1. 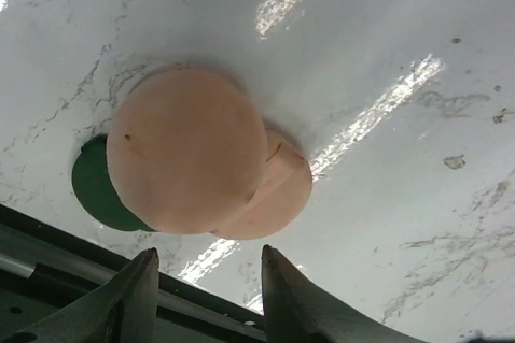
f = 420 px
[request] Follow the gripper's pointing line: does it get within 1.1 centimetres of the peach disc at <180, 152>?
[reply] no
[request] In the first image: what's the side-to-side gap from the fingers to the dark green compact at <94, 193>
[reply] left 4.9 centimetres
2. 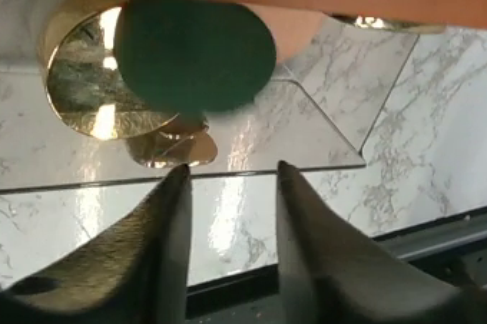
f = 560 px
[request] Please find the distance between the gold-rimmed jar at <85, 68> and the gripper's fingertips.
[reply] 6.4 centimetres
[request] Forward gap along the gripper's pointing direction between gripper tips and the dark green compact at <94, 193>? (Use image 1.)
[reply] 4.0 centimetres
